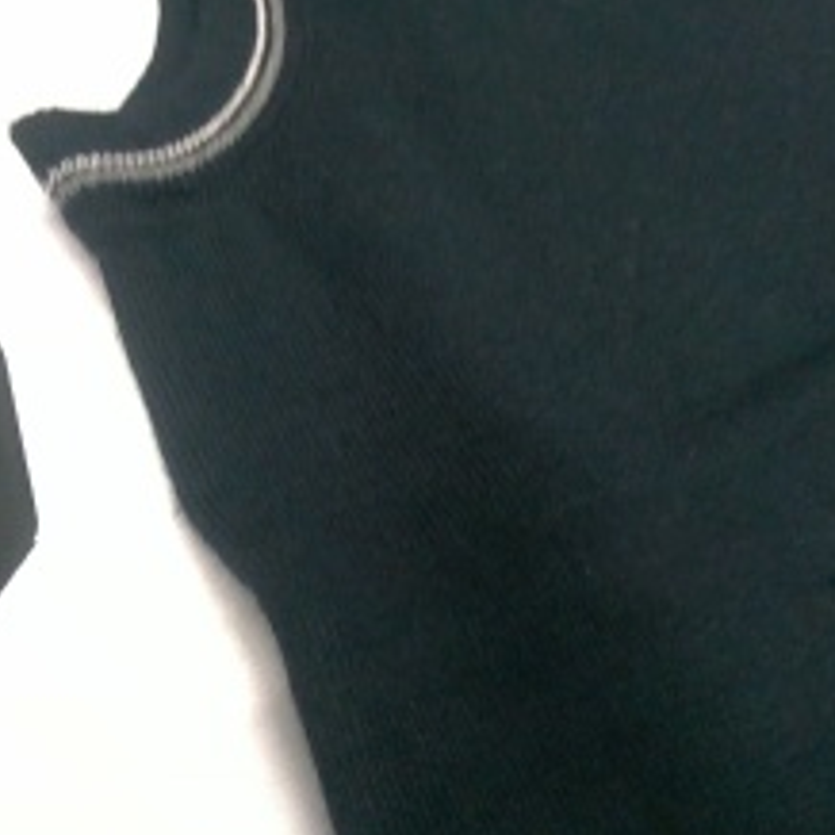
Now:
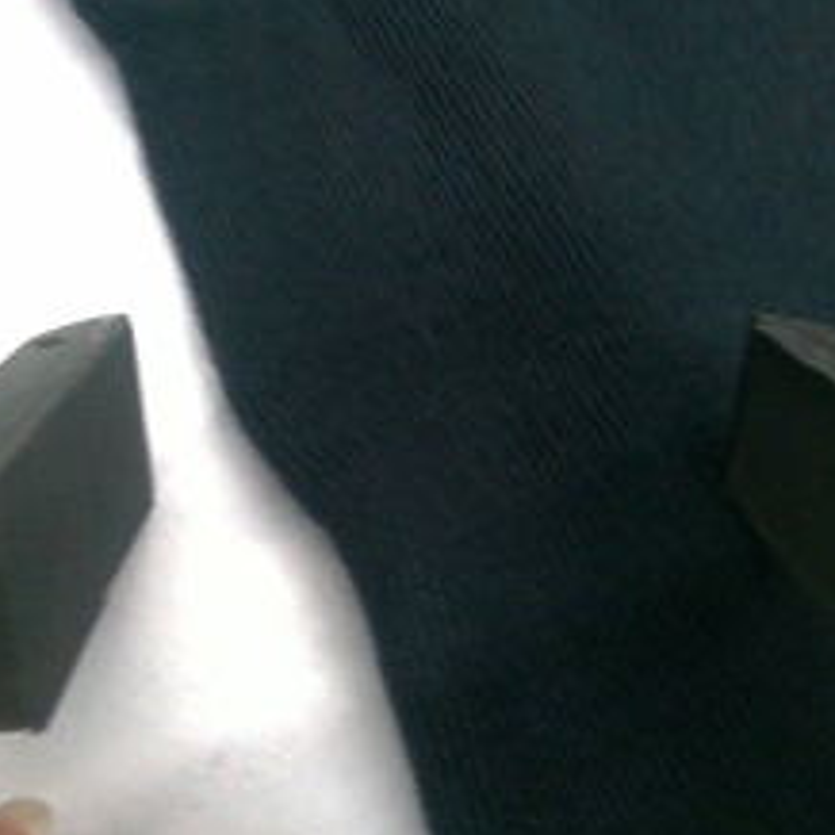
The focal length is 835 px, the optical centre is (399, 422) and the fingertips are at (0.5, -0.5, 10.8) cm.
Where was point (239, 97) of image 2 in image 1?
[182, 276]
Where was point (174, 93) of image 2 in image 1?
[140, 281]
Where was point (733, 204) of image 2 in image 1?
[585, 329]
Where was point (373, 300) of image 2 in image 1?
[292, 420]
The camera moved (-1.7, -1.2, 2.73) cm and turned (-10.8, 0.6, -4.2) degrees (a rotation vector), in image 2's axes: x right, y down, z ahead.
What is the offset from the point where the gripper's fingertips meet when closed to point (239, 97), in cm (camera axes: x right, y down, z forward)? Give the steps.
Match in image 1: (182, 276)
Lens distortion: small
Corrected for the turn = (182, 276) rotated by (10.8, -0.6, 4.2) degrees = (178, 88)
Parallax in x = 178 − 239 = -61 px
Pixels from centre = 178 − 399 = -221 px
Depth = (focal length × move right − pixels from centre × move ahead) / parallax = (835 × (-1.7) − (-221) × 2.73) / (-61) = (-1419.5 − (-603.33)) / (-61) = -816.17 / (-61) = 13.4 cm
Right of the camera = (x − centre x) × depth / focal length = (239 − 399) × 13.4 / 835 = -2.6 cm
Down from the camera = (y − centre y) × depth / focal length = (97 − 422) × 13.4 / 835 = -5.2 cm
From the fingertips = (right, down, depth) − fingertips = (-2.6, -5.2, 13.4) − (0.5, -0.5, 10.8) = (-3.1, -4.7, 2.6) cm
Would the fingertips close on that exact spot? no
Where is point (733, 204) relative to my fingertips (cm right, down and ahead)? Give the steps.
Match in image 1: (585, 329)
Lens distortion: small
Corrected for the turn = (585, 329) rotated by (10.8, -0.6, 4.2) degrees = (595, 179)
Parallax in x = 595 − 733 = -138 px
Pixels from centre = 595 − 399 = 196 px
Depth = (focal length × move right − pixels from centre × move ahead) / parallax = (835 × (-1.7) − 196 × 2.73) / (-138) = (-1419.5 − 535.08) / (-138) = -1954.58 / (-138) = 14.2 cm
Right of the camera = (x − centre x) × depth / focal length = (733 − 399) × 14.2 / 835 = 5.7 cm
Down from the camera = (y − centre y) × depth / focal length = (204 − 422) × 14.2 / 835 = -3.7 cm
From the fingertips = (right, down, depth) − fingertips = (5.7, -3.7, 14.2) − (0.5, -0.5, 10.8) = (5.2, -3.2, 3.4) cm
Would the fingertips close on that exact spot? no
